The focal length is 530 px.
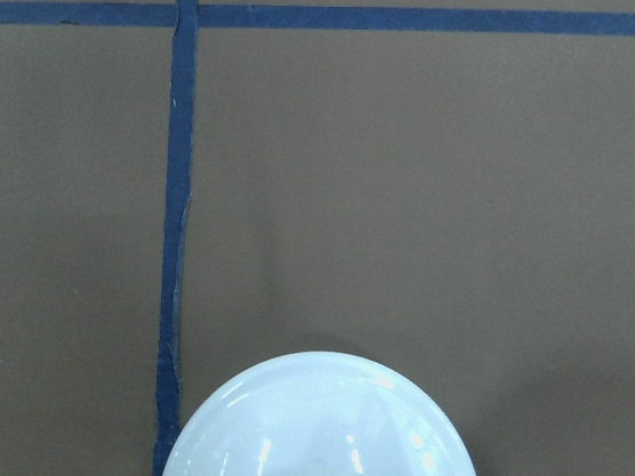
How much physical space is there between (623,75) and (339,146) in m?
0.119

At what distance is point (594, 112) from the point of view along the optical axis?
0.217 m

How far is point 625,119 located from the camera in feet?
0.713

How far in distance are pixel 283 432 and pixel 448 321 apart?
0.075 meters

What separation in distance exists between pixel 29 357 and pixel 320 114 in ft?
0.484

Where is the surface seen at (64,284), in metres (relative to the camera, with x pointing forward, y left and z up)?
(0.202, 0.098, -0.018)

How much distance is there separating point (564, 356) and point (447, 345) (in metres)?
0.045

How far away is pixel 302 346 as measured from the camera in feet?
0.664

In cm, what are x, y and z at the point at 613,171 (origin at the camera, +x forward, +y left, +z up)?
(21.4, -11.8, 2.6)

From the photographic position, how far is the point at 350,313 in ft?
0.670

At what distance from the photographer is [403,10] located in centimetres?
22.0

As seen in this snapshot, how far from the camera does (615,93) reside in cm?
21.8

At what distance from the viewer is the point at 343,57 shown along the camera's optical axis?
0.217 metres

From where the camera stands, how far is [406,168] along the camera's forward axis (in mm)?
212

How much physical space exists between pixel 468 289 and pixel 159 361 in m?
0.122

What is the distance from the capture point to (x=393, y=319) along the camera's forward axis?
0.671 feet

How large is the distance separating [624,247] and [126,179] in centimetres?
19.8

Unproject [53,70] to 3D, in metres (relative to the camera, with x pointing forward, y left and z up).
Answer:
(0.213, 0.108, 0.068)
